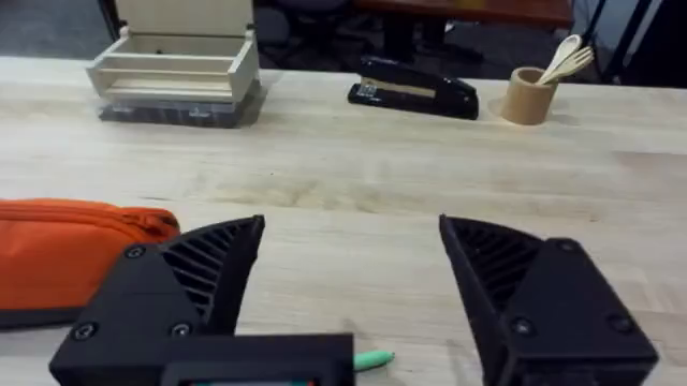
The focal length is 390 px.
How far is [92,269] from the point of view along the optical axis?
11.15 inches

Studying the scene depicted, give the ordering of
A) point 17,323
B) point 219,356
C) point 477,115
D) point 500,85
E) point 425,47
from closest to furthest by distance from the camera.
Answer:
point 219,356, point 17,323, point 477,115, point 500,85, point 425,47

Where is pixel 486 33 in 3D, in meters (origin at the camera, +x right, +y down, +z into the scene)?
(1.030, -1.146, 2.923)

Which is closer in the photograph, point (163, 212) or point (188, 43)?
point (163, 212)

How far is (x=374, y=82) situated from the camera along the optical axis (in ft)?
1.82

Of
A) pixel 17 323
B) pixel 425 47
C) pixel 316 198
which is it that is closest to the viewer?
pixel 17 323

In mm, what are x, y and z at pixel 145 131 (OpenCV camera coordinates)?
(-267, -74, 516)

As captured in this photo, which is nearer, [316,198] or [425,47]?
[316,198]

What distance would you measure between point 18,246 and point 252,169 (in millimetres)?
230

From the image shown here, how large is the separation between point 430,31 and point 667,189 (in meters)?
2.36

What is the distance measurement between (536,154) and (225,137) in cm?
39.1

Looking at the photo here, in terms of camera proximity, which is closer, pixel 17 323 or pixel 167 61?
pixel 17 323

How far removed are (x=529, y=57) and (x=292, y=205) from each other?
2708 millimetres

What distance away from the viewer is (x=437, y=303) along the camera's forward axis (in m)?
0.33

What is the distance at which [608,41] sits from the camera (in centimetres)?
269.5

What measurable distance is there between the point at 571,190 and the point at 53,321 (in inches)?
20.06

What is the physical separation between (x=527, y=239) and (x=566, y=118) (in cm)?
48.0

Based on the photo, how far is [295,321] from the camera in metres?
0.32

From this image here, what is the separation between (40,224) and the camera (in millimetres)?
273

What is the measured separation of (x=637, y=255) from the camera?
14.59 inches

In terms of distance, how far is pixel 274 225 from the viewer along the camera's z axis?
0.39 m

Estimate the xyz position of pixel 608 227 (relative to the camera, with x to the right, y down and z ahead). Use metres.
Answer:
(0.263, 0.041, 0.397)

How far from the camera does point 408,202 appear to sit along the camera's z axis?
0.42 meters
